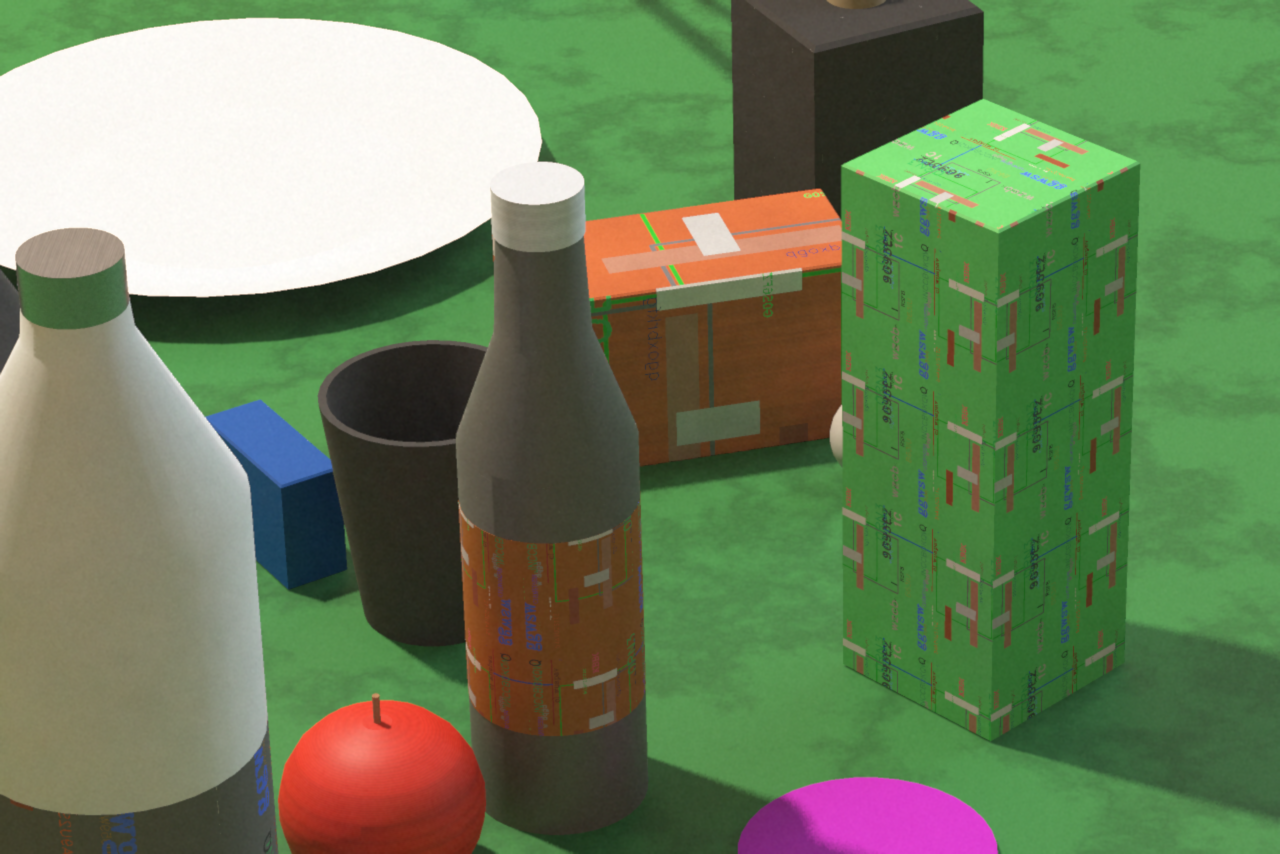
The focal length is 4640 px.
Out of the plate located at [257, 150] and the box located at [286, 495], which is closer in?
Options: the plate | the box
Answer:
the box
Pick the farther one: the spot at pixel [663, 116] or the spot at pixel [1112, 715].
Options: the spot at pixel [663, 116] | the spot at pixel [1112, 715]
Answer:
the spot at pixel [663, 116]
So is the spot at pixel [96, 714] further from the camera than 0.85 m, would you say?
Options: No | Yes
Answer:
Yes
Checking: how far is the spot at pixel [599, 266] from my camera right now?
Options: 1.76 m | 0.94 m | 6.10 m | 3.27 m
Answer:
1.76 m
